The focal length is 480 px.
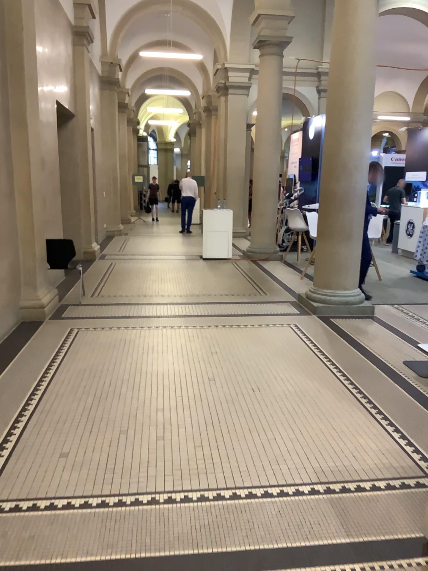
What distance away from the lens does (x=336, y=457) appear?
2.68m

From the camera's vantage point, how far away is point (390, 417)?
10.3 ft

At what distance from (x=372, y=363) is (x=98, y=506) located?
2657 mm

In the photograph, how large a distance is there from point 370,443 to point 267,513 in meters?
0.91

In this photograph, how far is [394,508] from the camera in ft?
7.43

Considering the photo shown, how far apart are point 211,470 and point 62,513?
77cm

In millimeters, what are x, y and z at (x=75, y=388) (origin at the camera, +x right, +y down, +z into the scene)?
(-1004, 796, 3492)

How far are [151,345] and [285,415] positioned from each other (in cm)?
168

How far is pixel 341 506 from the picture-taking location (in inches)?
89.6

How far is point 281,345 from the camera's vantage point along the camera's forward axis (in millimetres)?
4492

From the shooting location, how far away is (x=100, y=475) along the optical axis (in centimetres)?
248

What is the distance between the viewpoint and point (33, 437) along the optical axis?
9.29ft

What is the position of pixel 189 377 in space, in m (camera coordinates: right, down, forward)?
(-0.18, 0.76, 3.73)

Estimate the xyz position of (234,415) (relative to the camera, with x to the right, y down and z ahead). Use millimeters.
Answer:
(138, 892, 3141)

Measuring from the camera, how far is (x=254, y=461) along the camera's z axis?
8.63 ft

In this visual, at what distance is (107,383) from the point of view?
358 centimetres
